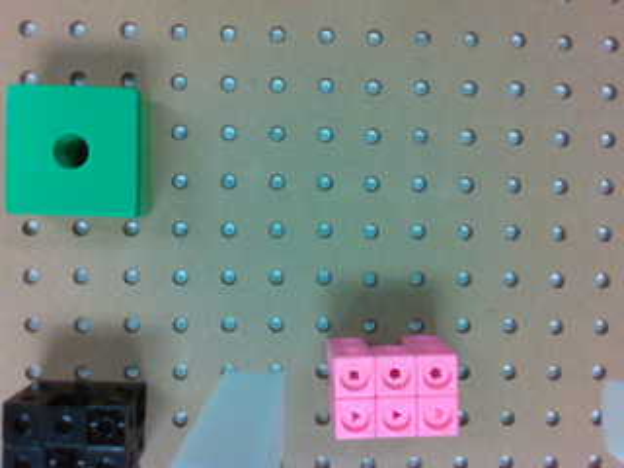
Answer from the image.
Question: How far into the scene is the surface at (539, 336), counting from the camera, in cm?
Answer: 32.7 cm.

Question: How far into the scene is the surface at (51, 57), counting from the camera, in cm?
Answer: 30.7 cm.

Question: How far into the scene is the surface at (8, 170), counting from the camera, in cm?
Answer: 27.9 cm.

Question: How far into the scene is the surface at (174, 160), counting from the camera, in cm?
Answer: 31.2 cm.

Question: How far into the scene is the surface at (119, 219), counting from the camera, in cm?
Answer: 31.2 cm.

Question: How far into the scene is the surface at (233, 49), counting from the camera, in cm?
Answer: 31.0 cm.

